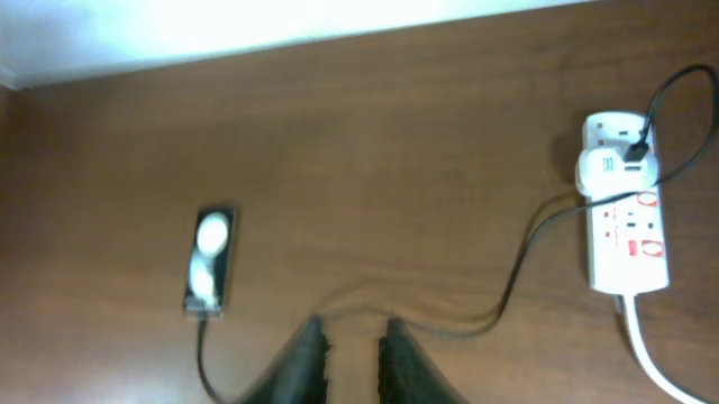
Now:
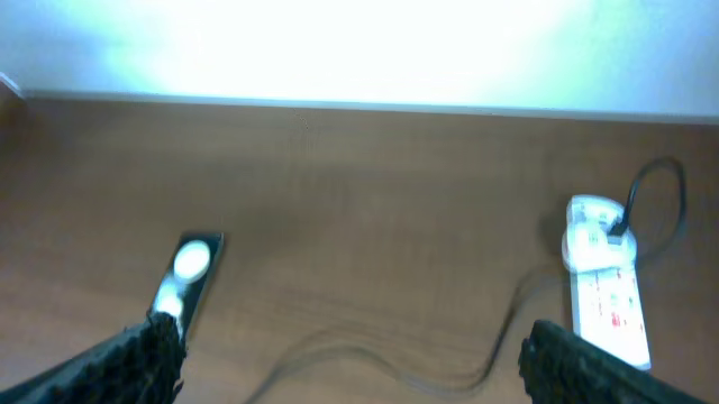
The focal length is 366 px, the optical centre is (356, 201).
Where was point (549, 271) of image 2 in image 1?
[564, 199]
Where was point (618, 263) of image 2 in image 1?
[637, 188]
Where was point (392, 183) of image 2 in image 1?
[392, 124]
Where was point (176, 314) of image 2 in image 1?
[210, 286]
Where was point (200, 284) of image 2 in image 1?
[224, 255]
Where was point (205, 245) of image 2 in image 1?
[221, 217]
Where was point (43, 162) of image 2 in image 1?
[59, 154]
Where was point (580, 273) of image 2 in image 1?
[595, 202]
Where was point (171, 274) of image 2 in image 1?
[197, 250]
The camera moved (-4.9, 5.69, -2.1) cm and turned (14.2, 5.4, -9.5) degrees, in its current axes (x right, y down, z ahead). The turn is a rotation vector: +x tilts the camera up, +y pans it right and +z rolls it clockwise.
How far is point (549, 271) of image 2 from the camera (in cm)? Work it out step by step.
In image 1: (564, 199)
Lens distortion: small
Corrected for the turn = (564, 199) rotated by (-14.2, -5.4, 9.5) degrees = (518, 321)
Parallax in y = 321 - 271 = 50 px
Pixels from centre = 321 - 201 = 120 px
Depth = (focal length * move down - pixels from centre * move ahead) / parallax = (366 * 5.69 - 120 * (-2.1)) / 50 = (2082.54 - (-252)) / 50 = 2334.54 / 50 = 46.7 cm
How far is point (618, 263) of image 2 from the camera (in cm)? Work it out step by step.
In image 1: (637, 188)
Lens distortion: small
Corrected for the turn = (637, 188) rotated by (-14.2, -5.4, 9.5) degrees = (586, 321)
Parallax in y = 321 - 263 = 58 px
Pixels from centre = 321 - 201 = 120 px
Depth = (focal length * move down - pixels from centre * move ahead) / parallax = (366 * 5.69 - 120 * (-2.1)) / 58 = (2082.54 - (-252)) / 58 = 2334.54 / 58 = 40.3 cm
